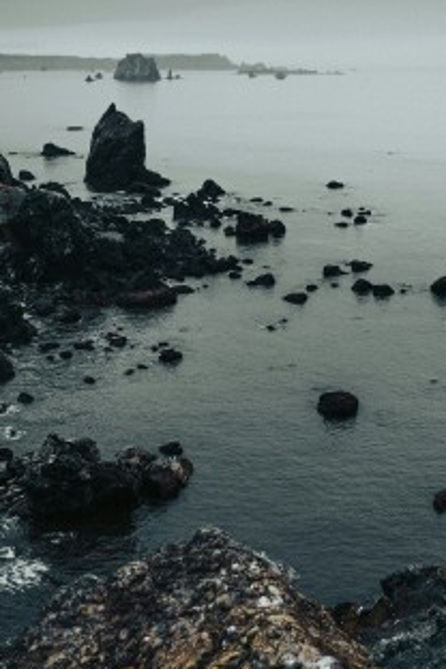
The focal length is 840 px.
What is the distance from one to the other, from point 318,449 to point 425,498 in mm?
7515

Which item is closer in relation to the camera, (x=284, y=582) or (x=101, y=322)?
(x=284, y=582)

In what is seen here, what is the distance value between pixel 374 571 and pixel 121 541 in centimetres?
1181

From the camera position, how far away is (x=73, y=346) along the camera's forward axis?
2572 inches

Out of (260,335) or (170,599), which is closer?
(170,599)

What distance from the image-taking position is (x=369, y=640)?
1123 inches

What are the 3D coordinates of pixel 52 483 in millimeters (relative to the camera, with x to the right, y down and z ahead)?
(-8230, 7233, 40624)

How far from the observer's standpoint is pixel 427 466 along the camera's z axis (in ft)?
157

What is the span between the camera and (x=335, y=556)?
129 ft

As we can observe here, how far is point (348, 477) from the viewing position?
152 feet

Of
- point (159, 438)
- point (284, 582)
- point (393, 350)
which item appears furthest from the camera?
point (393, 350)

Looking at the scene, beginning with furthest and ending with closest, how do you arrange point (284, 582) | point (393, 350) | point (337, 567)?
point (393, 350) → point (337, 567) → point (284, 582)

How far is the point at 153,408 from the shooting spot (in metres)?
54.9

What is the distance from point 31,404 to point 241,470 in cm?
1538

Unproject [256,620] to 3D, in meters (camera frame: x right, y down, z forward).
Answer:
(0.68, 5.92, 17.37)

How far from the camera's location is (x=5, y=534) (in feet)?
129

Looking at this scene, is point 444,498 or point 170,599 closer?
point 170,599

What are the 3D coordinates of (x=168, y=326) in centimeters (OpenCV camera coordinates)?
(-467, -56, 7179)

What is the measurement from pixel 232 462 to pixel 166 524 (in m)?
7.73

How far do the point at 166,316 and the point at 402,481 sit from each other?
3362 centimetres

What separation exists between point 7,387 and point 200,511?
65.5 ft

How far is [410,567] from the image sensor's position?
36.2 m

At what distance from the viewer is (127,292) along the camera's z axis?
7914 centimetres
